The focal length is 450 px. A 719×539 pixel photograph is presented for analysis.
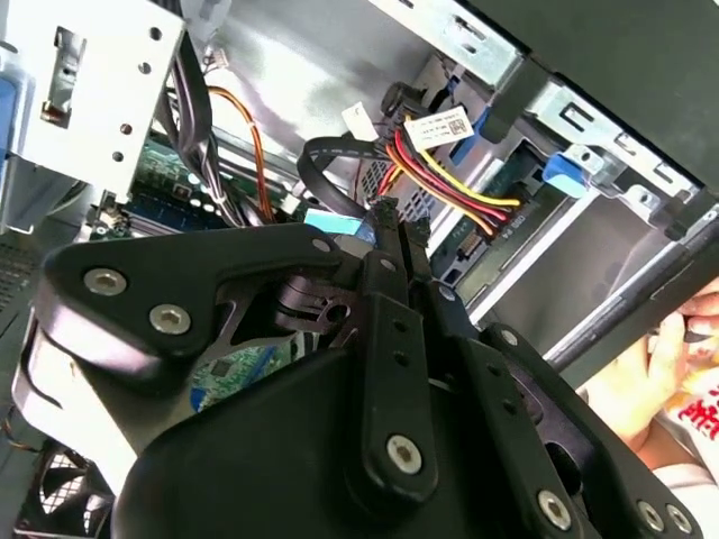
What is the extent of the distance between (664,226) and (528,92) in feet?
0.286

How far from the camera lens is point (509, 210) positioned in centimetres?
17.1

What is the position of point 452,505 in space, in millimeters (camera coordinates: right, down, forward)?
(14, 36, 67)

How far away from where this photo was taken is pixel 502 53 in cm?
12.7

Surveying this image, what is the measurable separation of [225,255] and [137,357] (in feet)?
0.102

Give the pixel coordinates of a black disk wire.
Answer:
[331, 151]

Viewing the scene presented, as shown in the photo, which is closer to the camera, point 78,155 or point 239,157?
point 78,155

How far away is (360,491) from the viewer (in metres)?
0.060

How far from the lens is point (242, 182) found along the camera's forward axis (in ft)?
1.031

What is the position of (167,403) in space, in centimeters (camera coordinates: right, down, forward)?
(-3.0, 2.1, 7.0)

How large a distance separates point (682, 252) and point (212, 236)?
18.6 centimetres

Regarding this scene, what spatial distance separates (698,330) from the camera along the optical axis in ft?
1.239

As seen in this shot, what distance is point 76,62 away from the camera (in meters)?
0.126

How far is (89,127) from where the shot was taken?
13.4cm

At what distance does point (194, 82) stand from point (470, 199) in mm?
111

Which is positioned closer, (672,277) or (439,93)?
(672,277)

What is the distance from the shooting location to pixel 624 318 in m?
0.195

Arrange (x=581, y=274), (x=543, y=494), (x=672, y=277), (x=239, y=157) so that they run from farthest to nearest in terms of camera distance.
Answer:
1. (x=239, y=157)
2. (x=581, y=274)
3. (x=672, y=277)
4. (x=543, y=494)
